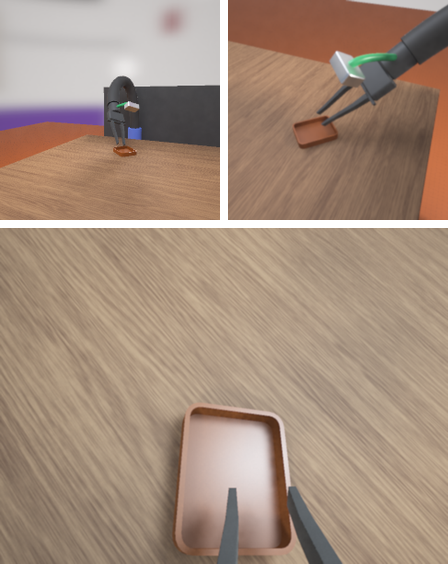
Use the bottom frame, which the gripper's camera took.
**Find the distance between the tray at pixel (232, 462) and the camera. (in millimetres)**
Roughly 184 millimetres from the viewpoint.

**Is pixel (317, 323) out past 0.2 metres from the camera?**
Yep.

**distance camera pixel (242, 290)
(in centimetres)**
It's 28.2 centimetres away.

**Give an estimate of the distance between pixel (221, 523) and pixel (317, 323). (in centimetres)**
Straight line: 23.0 centimetres.

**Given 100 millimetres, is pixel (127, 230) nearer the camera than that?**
Nope.

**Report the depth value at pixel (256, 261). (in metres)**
Pixel (256, 261) sits about 0.315 metres away.

